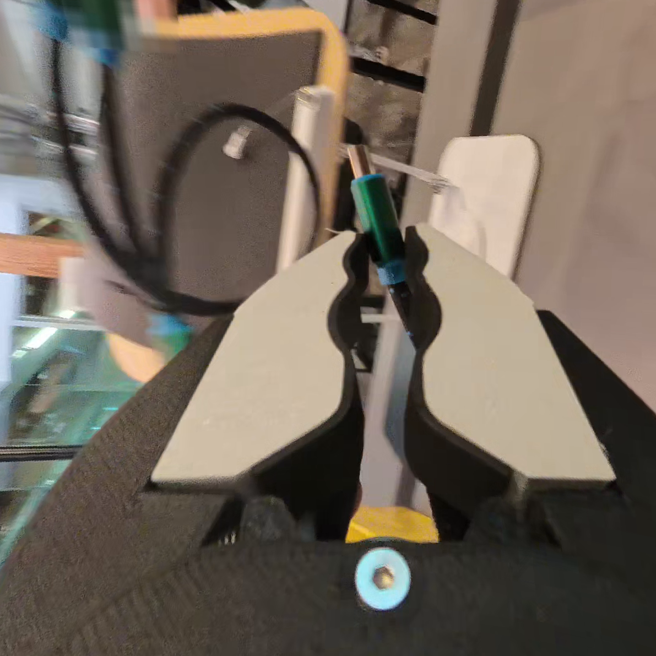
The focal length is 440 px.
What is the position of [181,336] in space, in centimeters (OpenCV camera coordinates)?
(-5.7, 0.2, 18.7)

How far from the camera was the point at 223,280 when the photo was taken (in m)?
0.391

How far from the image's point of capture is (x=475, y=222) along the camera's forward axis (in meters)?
0.386

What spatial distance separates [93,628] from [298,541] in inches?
0.84

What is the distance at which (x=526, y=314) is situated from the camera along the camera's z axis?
88 mm

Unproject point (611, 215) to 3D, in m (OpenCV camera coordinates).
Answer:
(0.177, -0.071, 0.249)

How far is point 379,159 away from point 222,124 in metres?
0.138

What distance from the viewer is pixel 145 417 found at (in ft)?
0.257

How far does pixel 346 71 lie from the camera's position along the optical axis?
31.2cm

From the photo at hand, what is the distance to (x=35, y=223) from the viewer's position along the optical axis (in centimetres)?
403.0

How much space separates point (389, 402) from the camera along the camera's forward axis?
59.3 centimetres

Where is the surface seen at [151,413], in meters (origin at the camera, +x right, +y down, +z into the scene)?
(-0.028, 0.013, 0.079)

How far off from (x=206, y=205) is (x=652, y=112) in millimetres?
340

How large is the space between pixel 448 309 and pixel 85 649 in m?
0.072

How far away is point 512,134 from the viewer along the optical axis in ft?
1.144

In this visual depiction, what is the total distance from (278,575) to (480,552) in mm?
23

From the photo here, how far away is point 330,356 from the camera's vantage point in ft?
0.278
